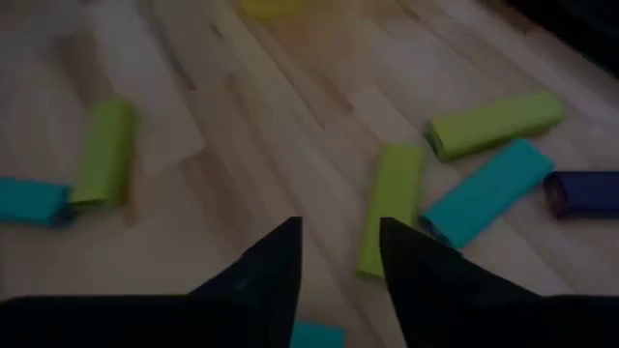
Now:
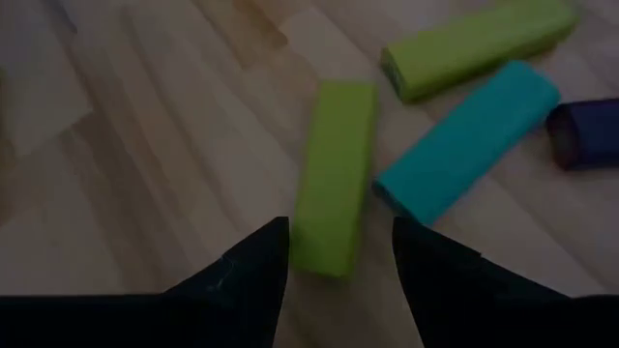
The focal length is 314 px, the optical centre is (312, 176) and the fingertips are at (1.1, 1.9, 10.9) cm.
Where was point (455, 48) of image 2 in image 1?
[478, 127]
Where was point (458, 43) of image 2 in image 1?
[481, 123]
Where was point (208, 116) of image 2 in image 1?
[295, 160]
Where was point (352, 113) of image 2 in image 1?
[406, 167]
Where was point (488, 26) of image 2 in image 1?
[501, 114]
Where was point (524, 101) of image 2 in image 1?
[528, 167]
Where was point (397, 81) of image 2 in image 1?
[437, 146]
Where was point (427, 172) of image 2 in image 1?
[459, 212]
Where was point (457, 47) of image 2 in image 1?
[480, 126]
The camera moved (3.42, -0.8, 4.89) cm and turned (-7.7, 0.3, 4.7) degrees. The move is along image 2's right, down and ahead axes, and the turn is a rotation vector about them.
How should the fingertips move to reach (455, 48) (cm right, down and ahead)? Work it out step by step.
Match in image 1: (478, 127)
Lens distortion: small
Without the rotation = (478, 127) rotated by (7.7, -0.3, -4.7) degrees = (475, 69)
Shift in y = 69 - 48 = 21 px
Pixels from centre = 69 - 176 = -107 px
Depth = (focal length * move down - pixels from centre * move ahead) / shift = (314 * (-0.8) - (-107) * 4.89) / 21 = (-251.2 - (-523.23)) / 21 = 272.03 / 21 = 13.0 cm
Right of the camera = (x - centre x) * depth / focal length = (455 - 312) * 13.0 / 314 = 5.9 cm
Down from the camera = (y - centre y) * depth / focal length = (48 - 176) * 13.0 / 314 = -5.3 cm
From the fingertips = (right, down, depth) - fingertips = (5.9, -5.3, 13.0) - (1.1, 1.9, 10.9) = (4.8, -7.2, 2.1) cm
Between the fingers? no
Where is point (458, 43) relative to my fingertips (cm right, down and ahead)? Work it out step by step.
Match in image 1: (481, 123)
Lens distortion: small, but the shift is too small to rely on once the turn is undone
Depth ≈ 12.8 cm
Right of the camera = (x - centre x) * depth / focal length = (458 - 312) * 12.8 / 314 = 6.0 cm
Down from the camera = (y - centre y) * depth / focal length = (43 - 176) * 12.8 / 314 = -5.4 cm
From the fingertips = (right, down, depth) - fingertips = (6.0, -5.4, 12.8) - (1.1, 1.9, 10.9) = (4.9, -7.3, 1.9) cm
Between the fingers? no
